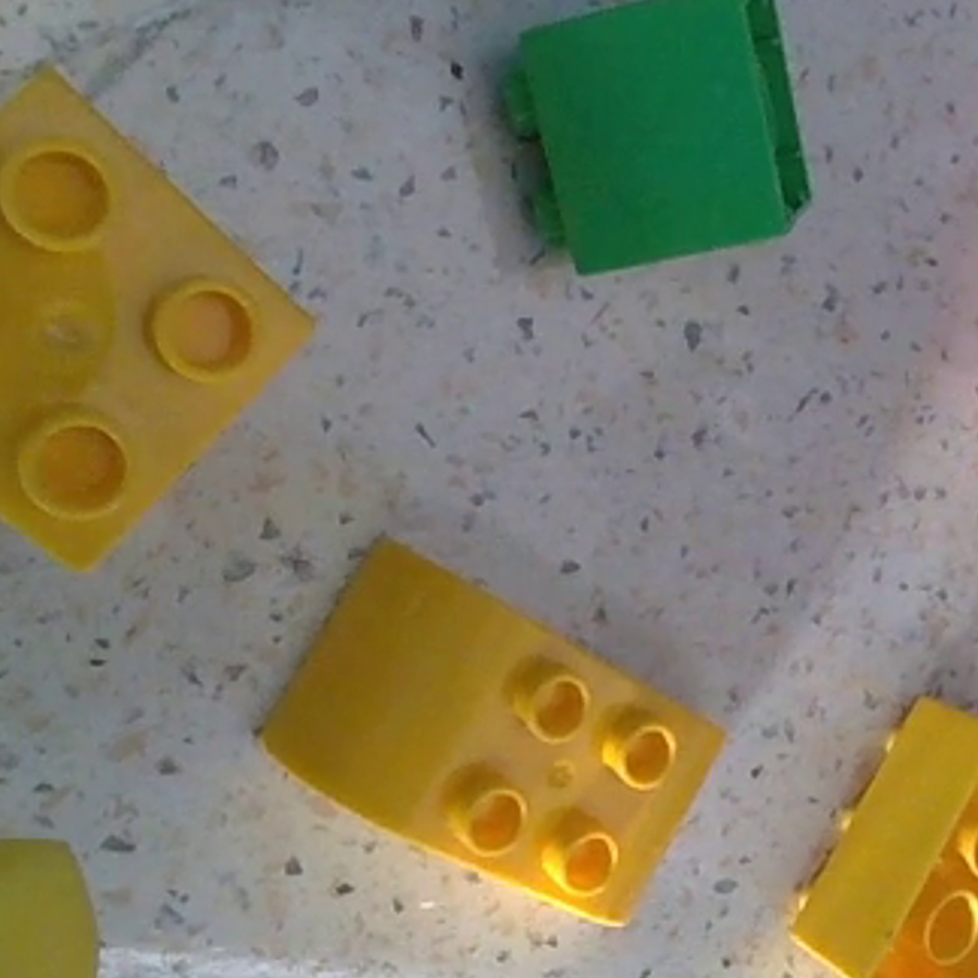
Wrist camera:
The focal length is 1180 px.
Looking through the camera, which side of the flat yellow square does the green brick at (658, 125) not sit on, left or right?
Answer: Left.
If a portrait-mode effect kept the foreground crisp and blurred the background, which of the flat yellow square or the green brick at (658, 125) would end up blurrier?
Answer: The green brick.
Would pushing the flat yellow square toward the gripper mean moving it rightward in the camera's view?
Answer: Yes.
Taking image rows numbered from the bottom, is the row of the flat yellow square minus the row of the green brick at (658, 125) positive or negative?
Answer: Negative.
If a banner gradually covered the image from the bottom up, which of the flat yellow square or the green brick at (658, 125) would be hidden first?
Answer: The flat yellow square.
